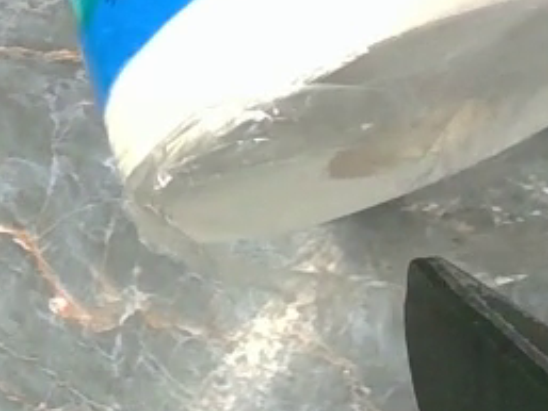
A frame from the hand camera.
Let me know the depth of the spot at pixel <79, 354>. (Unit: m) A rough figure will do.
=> 0.28m
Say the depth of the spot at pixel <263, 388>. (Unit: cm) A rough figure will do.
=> 25cm
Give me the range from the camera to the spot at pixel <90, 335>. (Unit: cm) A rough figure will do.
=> 28cm
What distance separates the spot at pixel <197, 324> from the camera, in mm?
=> 264mm
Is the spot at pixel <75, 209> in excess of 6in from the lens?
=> yep
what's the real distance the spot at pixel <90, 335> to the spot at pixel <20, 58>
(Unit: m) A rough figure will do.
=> 0.10m
